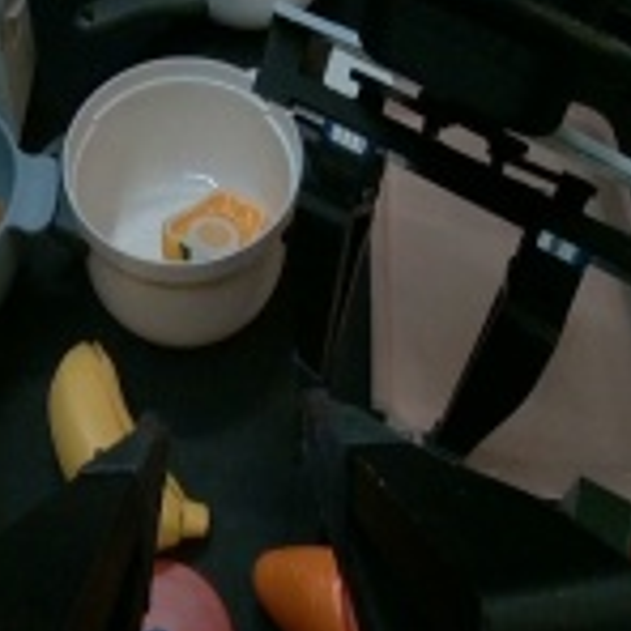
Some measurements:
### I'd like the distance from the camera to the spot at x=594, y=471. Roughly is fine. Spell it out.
thirty-two centimetres

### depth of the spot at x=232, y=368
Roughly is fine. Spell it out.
thirty-two centimetres

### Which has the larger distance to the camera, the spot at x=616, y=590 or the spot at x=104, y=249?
the spot at x=104, y=249

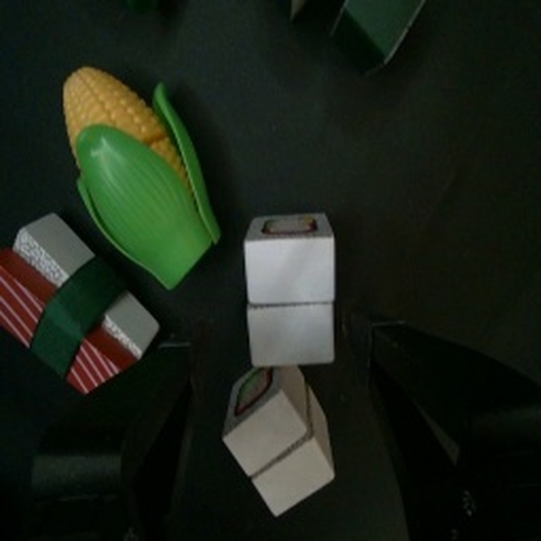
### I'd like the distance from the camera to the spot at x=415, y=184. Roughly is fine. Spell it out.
sixteen centimetres

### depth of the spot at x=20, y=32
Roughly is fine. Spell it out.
fifteen centimetres

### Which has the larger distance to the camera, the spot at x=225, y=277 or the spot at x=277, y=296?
the spot at x=225, y=277

